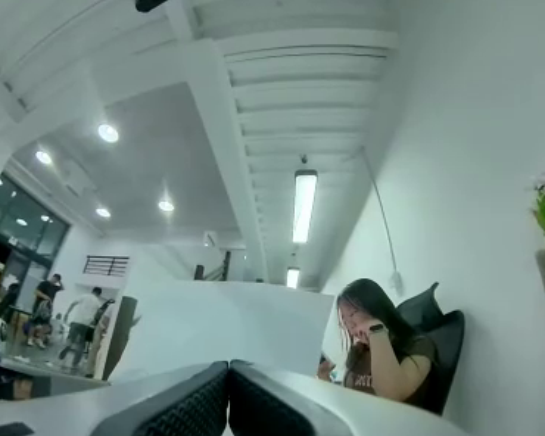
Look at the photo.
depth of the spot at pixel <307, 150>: 2.396 m.
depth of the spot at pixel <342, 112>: 2.013 m.
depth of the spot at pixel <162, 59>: 1.425 m.
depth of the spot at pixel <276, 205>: 3.162 m.
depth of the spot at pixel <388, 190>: 1.739 m.
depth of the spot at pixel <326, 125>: 2.139 m.
